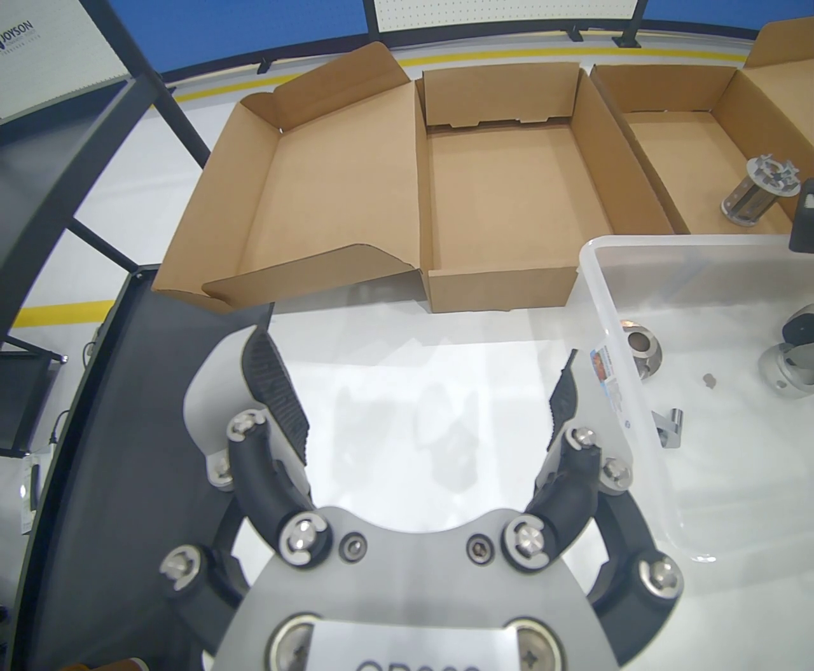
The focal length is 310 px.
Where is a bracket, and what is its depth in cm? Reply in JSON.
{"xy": [668, 426], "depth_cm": 22.5}
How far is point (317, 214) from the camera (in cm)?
31.9
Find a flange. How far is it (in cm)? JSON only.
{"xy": [643, 345], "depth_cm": 25.6}
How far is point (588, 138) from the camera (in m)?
0.354
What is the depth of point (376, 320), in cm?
30.7
